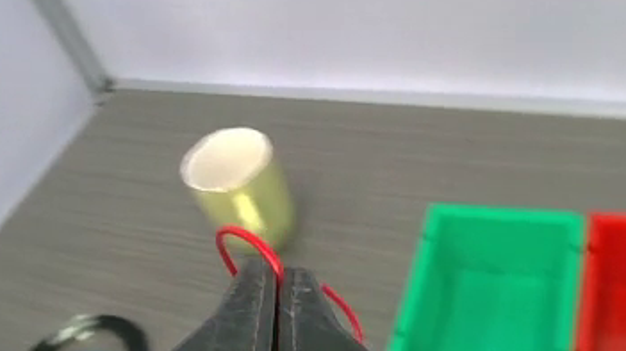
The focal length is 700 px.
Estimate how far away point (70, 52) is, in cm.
100.9
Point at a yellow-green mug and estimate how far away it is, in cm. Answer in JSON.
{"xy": [234, 175], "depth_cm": 66.6}
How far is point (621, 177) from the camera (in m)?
0.628
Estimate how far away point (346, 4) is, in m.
0.766
